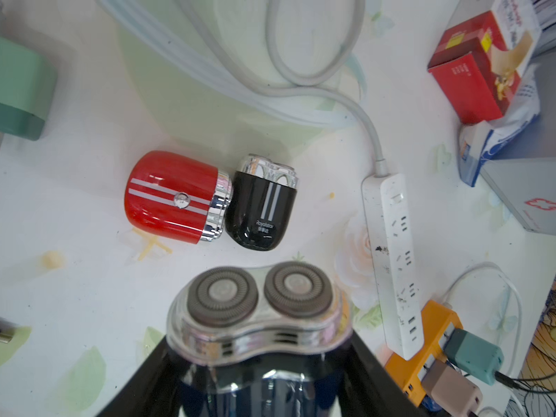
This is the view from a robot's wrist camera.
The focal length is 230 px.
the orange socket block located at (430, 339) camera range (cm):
33
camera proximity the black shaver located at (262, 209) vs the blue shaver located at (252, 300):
blue shaver
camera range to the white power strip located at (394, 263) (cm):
28
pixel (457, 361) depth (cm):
32
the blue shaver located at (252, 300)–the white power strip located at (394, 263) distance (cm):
25
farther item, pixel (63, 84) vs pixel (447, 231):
pixel (447, 231)
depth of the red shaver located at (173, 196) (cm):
15
